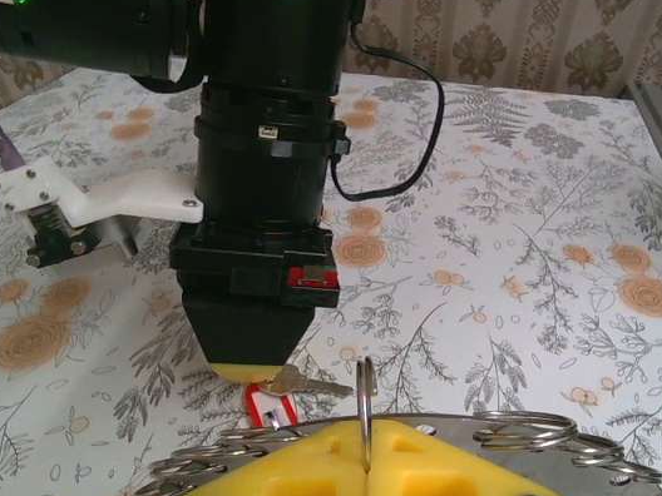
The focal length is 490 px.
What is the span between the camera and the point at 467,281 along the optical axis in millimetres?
335

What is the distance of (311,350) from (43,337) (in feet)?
0.549

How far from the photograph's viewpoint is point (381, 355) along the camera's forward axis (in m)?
0.289

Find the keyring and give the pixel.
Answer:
(365, 395)

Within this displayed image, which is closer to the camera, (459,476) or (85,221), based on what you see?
(459,476)

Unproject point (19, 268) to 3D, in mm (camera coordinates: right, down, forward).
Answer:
(-223, 15, 360)

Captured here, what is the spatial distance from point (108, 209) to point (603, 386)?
10.56 inches

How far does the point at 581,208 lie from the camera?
397mm

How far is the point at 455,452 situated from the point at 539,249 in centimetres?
31.8

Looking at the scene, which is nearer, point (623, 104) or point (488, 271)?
point (488, 271)

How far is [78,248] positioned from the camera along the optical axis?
0.202m

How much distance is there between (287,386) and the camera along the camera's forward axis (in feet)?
0.892

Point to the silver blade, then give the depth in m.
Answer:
(311, 385), 0.273 m

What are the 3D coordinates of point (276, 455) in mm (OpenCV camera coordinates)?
(-9, 33, 77)

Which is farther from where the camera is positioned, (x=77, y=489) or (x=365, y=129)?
(x=365, y=129)

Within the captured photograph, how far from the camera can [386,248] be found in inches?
14.39

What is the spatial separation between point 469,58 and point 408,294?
438mm

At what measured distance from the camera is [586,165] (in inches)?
17.75

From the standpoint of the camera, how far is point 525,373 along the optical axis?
10.78 inches
